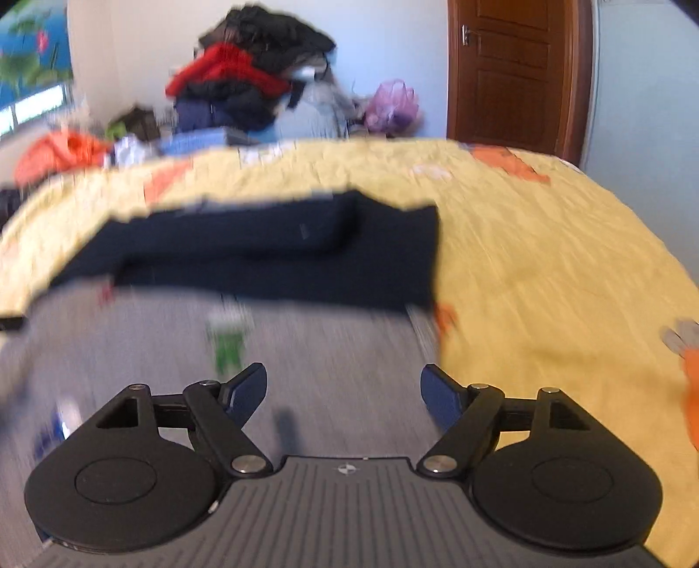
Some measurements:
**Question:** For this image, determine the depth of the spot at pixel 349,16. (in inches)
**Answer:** Roughly 60.6 inches

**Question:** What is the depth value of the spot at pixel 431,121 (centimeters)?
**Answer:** Roughly 195.3 centimeters

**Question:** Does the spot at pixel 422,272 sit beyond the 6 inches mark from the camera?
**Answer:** Yes

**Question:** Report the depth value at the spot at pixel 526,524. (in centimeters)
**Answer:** Roughly 3.7 centimeters

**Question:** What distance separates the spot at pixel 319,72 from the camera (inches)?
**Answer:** Roughly 62.4 inches

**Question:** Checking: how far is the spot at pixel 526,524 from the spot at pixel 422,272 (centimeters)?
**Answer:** Roughly 20.5 centimeters

